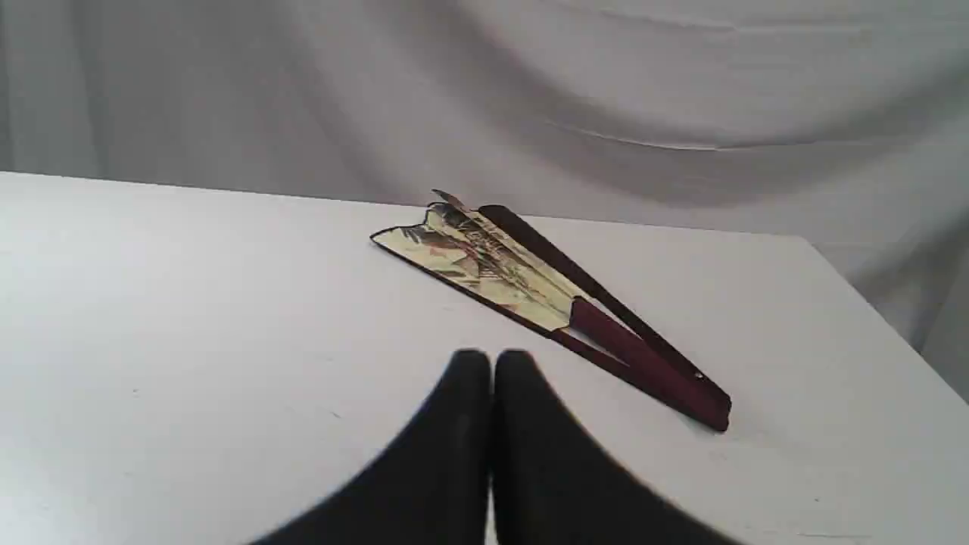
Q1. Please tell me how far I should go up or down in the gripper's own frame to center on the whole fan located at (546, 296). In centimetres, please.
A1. down: 15.7

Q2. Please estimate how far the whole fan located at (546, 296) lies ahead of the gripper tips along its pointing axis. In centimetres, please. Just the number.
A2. 38.0

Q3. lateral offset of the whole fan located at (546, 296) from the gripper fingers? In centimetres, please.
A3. right: 4.7

